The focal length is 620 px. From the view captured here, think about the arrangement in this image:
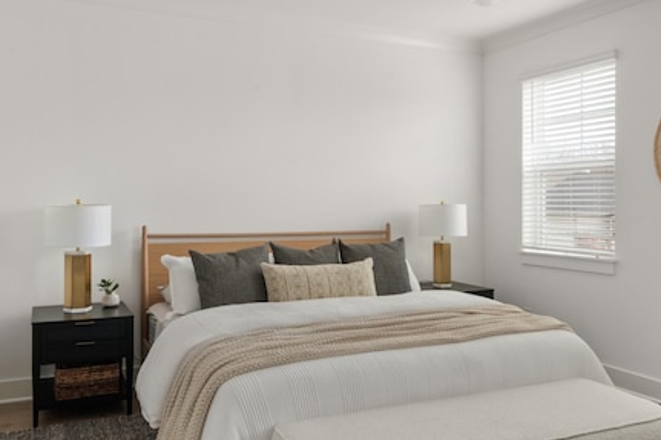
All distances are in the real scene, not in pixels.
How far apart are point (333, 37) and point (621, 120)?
7.14 ft

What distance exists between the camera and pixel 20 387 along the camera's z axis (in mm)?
3930

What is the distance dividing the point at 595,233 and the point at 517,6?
5.63ft

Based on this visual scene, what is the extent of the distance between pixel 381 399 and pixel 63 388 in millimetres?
2004

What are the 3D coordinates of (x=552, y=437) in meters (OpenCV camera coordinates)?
(0.81, 0.79, 2.27)

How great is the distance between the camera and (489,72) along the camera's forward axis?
5.45m

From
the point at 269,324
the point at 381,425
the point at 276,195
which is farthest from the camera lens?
the point at 276,195

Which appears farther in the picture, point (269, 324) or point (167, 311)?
point (167, 311)

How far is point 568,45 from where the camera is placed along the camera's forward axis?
184 inches

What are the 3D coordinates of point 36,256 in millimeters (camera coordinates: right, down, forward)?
(-1889, 237, 3965)

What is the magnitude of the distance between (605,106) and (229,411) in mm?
3445

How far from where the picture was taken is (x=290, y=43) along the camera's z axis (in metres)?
4.75

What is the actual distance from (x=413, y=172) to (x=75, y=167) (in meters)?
2.62

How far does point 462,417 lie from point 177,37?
3256 millimetres

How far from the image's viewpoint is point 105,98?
13.6 feet

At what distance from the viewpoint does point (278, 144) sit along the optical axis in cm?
470

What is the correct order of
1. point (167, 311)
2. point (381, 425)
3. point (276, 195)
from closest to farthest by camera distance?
point (381, 425), point (167, 311), point (276, 195)

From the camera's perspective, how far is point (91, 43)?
13.5 feet

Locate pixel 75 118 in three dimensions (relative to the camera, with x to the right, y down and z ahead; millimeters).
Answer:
(-1668, -662, 4078)

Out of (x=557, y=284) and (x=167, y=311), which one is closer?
(x=167, y=311)

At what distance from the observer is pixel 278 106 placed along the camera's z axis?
185 inches

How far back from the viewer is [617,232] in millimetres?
4278
